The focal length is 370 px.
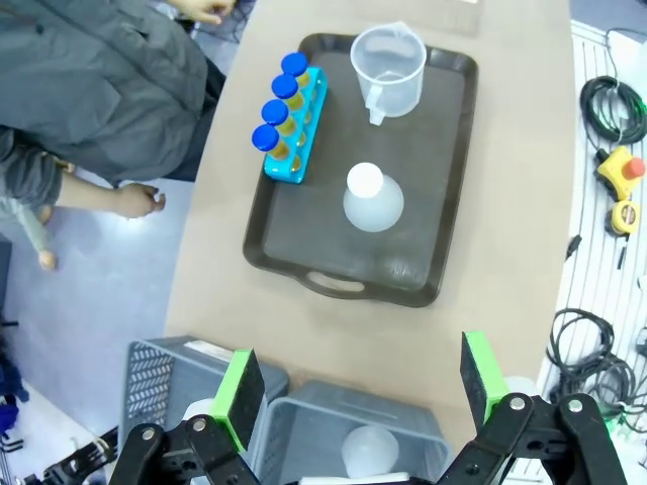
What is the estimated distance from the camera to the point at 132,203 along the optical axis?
2.176 feet

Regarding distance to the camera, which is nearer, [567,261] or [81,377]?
[567,261]

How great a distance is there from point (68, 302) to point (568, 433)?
230.9 cm

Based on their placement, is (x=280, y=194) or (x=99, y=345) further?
(x=99, y=345)

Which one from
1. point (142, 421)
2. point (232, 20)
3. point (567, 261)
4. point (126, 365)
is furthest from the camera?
point (232, 20)

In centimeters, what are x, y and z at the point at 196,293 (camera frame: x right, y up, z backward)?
(-21.1, -7.4, -57.3)

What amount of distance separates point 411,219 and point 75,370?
2.133 m

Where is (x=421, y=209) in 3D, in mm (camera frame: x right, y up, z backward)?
(135, 55, -506)

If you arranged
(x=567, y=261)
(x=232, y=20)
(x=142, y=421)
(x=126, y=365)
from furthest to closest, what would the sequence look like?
1. (x=232, y=20)
2. (x=567, y=261)
3. (x=142, y=421)
4. (x=126, y=365)

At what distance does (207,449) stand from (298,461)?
1.687ft

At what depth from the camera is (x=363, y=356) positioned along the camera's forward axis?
1.682 ft

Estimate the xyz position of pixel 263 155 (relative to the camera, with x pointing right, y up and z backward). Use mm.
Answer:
(-99, 148, -566)

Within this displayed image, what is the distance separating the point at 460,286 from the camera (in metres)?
0.493

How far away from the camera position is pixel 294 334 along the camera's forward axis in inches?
21.06

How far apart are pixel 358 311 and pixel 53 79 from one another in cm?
55.8

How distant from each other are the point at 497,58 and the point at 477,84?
91 millimetres

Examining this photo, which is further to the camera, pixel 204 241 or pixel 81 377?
pixel 81 377

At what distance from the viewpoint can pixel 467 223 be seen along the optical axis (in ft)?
1.630

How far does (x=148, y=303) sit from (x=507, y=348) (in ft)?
5.277

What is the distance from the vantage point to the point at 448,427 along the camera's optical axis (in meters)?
0.478

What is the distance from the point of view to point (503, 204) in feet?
1.599

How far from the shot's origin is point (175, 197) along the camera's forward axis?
5.362ft

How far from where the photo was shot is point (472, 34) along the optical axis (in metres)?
0.511
